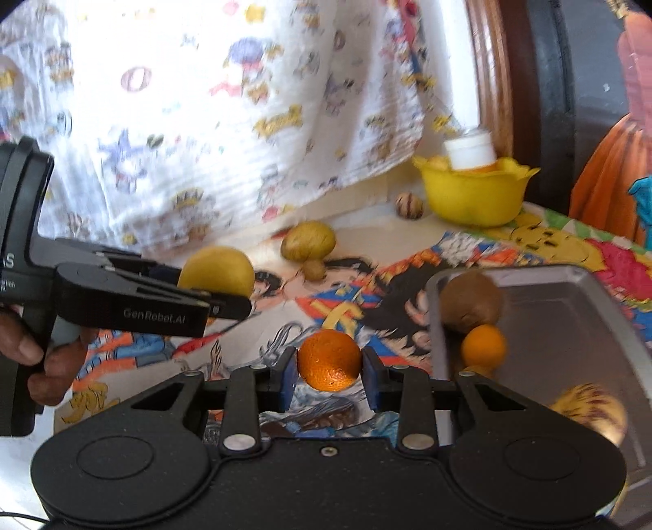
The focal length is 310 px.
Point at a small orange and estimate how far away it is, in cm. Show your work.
Location: (329, 357)
Edge pixels: (329, 329), (329, 391)
Span in the image = 391 - 329 = 62 px
Actual span ~ 2.9 cm
Distance from the camera = focal length * actual span / span in the image = 310 * 2.9 / 62 = 14.5 cm
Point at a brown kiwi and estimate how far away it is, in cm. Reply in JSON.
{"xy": [472, 301], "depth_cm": 22.2}
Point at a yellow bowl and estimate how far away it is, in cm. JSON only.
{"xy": [487, 199], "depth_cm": 39.6}
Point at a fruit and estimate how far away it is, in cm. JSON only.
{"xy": [216, 269], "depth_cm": 20.6}
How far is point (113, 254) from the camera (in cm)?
18.9
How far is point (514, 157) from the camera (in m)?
0.50
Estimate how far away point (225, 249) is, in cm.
22.0
